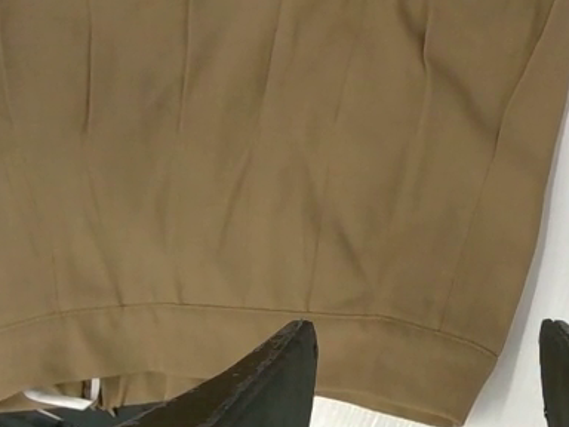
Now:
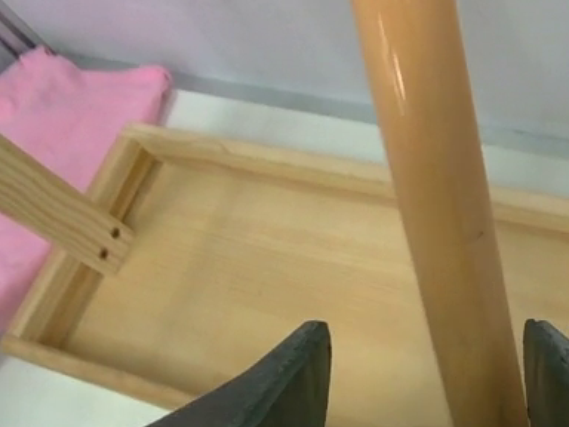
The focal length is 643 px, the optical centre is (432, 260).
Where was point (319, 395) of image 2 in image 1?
on the gripper
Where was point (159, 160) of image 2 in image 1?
out of view
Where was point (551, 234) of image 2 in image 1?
out of view
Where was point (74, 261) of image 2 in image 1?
out of view
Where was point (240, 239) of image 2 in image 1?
out of view
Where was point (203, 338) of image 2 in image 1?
out of view
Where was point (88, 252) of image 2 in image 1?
out of view
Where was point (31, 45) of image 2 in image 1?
out of view
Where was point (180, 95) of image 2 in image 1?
out of view
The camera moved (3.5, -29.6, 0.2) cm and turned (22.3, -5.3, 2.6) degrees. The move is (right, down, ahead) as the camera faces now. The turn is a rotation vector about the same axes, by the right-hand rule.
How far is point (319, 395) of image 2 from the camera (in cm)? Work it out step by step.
In image 1: it moves with the camera, so can't triangulate
Depth: about 12.7 cm
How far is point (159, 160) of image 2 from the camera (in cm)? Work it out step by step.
In image 1: out of view, so can't triangulate
Depth: about 63.8 cm
